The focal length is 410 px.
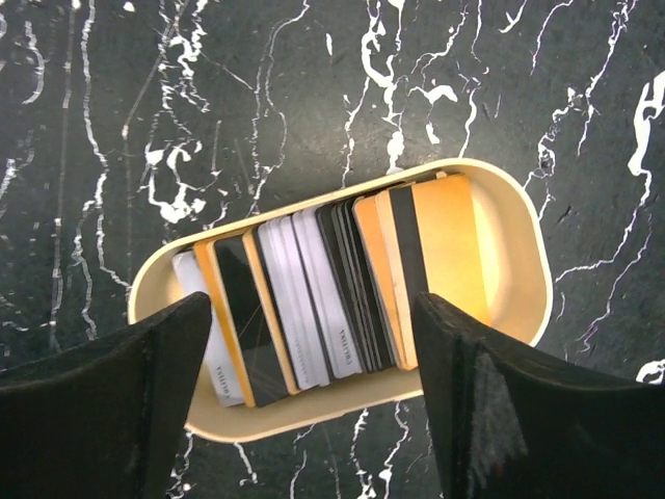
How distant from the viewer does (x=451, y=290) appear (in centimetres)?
19.6

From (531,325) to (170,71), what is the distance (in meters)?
0.218

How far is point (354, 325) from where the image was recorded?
0.196 meters

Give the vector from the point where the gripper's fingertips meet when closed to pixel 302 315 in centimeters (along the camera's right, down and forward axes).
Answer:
(-0.6, 1.3, 4.7)

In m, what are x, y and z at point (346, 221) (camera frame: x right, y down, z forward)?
(0.006, -0.014, 0.187)

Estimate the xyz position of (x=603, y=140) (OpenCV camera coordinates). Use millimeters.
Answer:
(141, -59, 211)

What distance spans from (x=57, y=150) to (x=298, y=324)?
159 mm

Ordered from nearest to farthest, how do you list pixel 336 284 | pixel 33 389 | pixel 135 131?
pixel 33 389 → pixel 336 284 → pixel 135 131

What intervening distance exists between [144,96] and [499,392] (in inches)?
8.43

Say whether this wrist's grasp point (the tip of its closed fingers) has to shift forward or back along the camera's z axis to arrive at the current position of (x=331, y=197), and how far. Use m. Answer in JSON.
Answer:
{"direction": "forward", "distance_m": 0.025}

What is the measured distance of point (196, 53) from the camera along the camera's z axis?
0.206 m

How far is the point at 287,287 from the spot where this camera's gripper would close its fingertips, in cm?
4.6

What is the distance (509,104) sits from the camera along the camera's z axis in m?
0.208

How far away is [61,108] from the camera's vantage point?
21.1cm

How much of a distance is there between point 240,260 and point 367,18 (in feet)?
0.443

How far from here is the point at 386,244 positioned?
0.612ft

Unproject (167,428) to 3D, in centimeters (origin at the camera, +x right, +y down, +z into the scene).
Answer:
(-4.3, 4.5, 10.5)

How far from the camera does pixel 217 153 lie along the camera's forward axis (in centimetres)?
21.4

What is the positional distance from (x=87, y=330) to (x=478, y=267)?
0.714 feet

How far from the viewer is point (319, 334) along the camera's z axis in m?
0.197

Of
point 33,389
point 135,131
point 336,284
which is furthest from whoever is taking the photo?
point 135,131

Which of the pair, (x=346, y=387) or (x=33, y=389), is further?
(x=346, y=387)

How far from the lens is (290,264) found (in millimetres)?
192

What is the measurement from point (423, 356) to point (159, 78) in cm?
18.7

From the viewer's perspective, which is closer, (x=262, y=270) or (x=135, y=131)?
(x=262, y=270)

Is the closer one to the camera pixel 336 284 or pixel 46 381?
pixel 46 381

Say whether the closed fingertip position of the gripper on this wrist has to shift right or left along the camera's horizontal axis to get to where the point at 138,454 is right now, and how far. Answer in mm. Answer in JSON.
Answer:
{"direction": "left", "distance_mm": 34}
